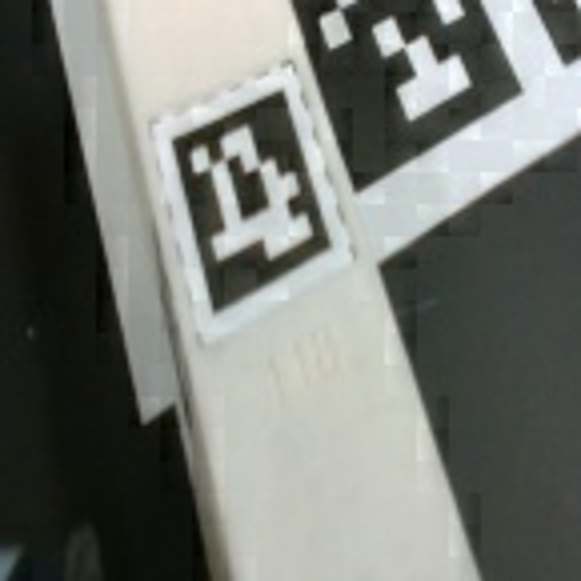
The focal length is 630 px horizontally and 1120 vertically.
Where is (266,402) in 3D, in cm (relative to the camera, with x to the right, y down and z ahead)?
(-0.3, 0.9, 8.9)

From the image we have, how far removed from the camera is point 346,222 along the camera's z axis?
0.326 feet

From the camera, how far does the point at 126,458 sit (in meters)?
0.117

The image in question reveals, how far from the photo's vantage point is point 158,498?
0.115 meters

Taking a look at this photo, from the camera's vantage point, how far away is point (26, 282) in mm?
126

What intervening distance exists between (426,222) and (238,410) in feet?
0.212

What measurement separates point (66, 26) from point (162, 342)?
0.173 ft

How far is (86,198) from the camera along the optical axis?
0.437 feet

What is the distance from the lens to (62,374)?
12.1cm

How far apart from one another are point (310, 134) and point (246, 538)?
40mm

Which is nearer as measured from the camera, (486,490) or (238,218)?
(238,218)

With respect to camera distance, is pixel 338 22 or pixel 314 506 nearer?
pixel 314 506

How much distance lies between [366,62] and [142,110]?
6.5cm

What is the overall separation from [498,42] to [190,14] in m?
0.084

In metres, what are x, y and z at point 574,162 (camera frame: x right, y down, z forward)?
(0.068, -0.017, 0.147)

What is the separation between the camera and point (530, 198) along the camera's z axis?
0.467ft

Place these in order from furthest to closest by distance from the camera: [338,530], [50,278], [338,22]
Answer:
1. [338,22]
2. [50,278]
3. [338,530]

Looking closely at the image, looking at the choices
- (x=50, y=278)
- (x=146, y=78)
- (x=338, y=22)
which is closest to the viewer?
(x=146, y=78)

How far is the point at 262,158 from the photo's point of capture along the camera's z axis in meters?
0.102

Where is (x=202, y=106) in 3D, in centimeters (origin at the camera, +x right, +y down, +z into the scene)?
(-1.4, -1.7, 10.5)

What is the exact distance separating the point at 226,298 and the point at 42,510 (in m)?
0.044

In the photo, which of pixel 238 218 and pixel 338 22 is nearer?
pixel 238 218

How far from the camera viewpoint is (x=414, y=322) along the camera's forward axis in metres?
0.130
